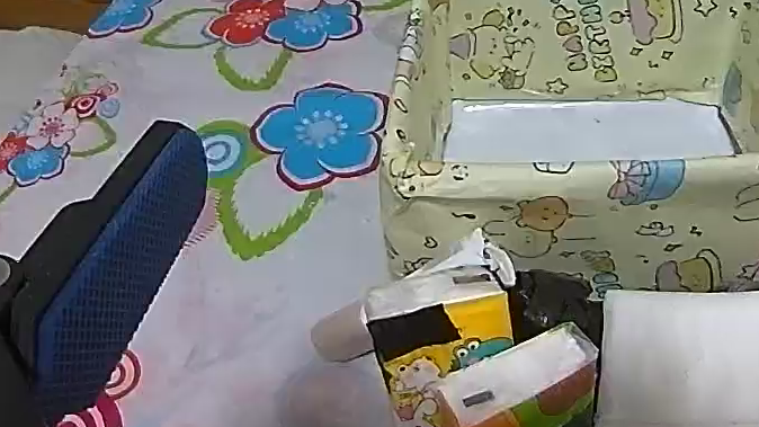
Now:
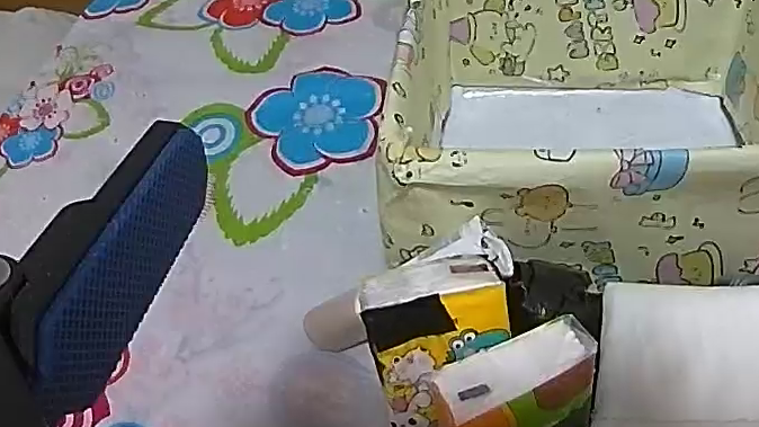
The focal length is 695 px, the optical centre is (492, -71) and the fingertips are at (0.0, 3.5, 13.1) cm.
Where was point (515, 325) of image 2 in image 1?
[517, 333]
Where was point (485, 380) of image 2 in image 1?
[489, 387]
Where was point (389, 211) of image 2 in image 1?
[392, 223]
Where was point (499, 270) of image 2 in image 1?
[501, 280]
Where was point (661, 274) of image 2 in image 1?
[661, 281]
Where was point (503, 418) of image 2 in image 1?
[508, 423]
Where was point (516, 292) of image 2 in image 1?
[518, 301]
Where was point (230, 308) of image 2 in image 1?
[237, 317]
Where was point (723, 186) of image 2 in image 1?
[720, 194]
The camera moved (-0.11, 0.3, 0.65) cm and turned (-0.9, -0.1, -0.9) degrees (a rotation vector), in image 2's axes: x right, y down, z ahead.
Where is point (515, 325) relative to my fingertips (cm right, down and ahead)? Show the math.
In image 1: (517, 333)
Lens distortion: too large to triangulate
Estimated depth ≈ 22.9 cm
Right of the camera ≈ 0.9 cm
Down from the camera ≈ 14.7 cm
From the fingertips = (right, down, depth) - fingertips = (0.9, 14.7, 22.9) - (0.0, 3.5, 13.1) = (0.9, 11.2, 9.8) cm
Would closing now pinch that exact spot? no
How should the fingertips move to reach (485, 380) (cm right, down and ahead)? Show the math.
In image 1: (489, 387)
Lens distortion: too large to triangulate
Estimated depth ≈ 18.5 cm
Right of the camera ≈ -0.2 cm
Down from the camera ≈ 14.2 cm
From the fingertips = (right, down, depth) - fingertips = (-0.2, 14.2, 18.5) - (0.0, 3.5, 13.1) = (-0.2, 10.7, 5.4) cm
Would closing now pinch that exact spot? no
